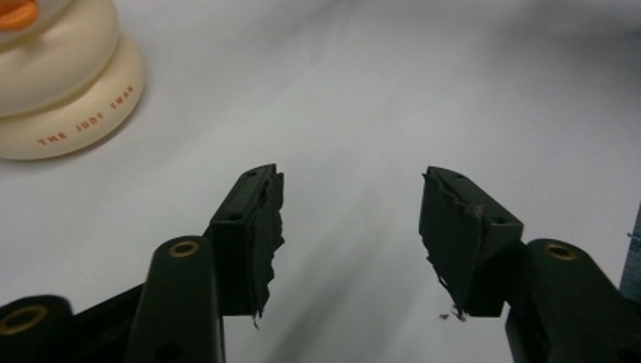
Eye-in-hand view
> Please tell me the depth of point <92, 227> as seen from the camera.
0.165 meters
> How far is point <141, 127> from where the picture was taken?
0.197 meters
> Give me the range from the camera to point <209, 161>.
0.187 meters
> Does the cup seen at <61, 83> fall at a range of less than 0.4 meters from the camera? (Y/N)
Y
